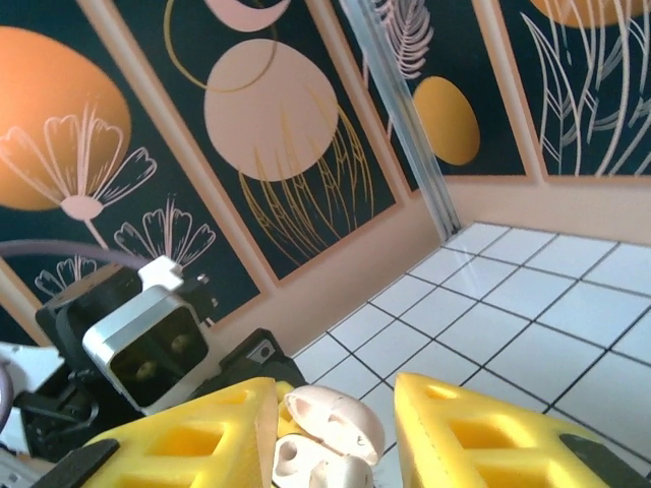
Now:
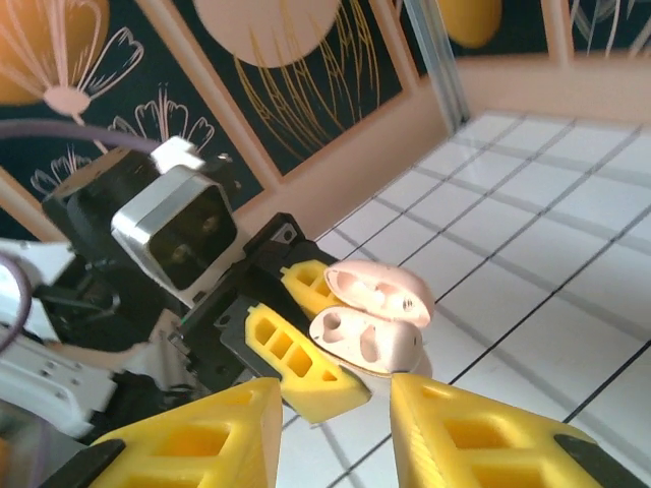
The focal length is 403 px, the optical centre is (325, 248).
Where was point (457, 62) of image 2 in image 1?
[445, 179]
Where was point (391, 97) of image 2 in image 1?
[385, 208]
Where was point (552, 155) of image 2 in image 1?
[540, 263]
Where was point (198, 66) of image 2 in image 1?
[205, 179]
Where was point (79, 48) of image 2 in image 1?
[100, 164]
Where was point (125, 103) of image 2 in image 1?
[135, 210]
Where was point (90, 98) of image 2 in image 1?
[103, 205]
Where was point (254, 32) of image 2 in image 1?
[258, 151]
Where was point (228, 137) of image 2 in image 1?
[228, 243]
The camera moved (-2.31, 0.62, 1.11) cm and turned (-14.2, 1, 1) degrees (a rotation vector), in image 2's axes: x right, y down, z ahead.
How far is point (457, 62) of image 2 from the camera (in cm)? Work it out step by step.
Same point in image 1: (445, 179)
Lens distortion: small
With the camera's turn undone = (445, 179) rotated by (14.2, -1, -1) degrees = (444, 68)
Shift in x = 444 - 457 = -13 px
Pixels from centre = 444 - 325 = 119 px
Depth = (focal length * move right - pixels from centre * move ahead) / shift = (403 * (-2.31) - 119 * 1.11) / (-13) = (-930.93 - 132.09) / (-13) = -1063.02 / (-13) = 81.8 cm
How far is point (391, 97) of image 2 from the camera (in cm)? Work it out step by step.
Same point in image 1: (385, 208)
Lens distortion: small
With the camera's turn undone = (385, 208) rotated by (14.2, -1, -1) degrees = (379, 102)
Shift in x = 379 - 391 = -12 px
Pixels from centre = 379 - 325 = 54 px
Depth = (focal length * move right - pixels from centre * move ahead) / shift = (403 * (-2.31) - 54 * 1.11) / (-12) = (-930.93 - 59.94) / (-12) = -990.87 / (-12) = 82.6 cm
